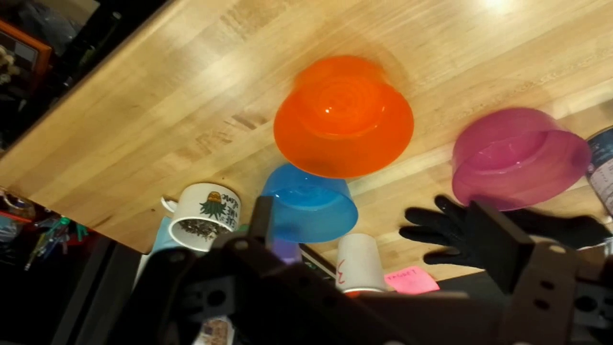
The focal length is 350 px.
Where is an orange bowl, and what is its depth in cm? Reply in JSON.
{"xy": [344, 119], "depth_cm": 34.7}
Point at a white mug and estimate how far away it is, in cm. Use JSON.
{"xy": [208, 213], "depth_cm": 40.5}
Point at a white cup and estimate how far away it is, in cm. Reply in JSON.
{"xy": [359, 263], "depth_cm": 47.8}
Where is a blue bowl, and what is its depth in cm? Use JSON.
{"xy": [311, 206], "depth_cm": 46.2}
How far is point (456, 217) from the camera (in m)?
0.439
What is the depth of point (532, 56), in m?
0.293
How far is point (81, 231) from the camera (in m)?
0.800
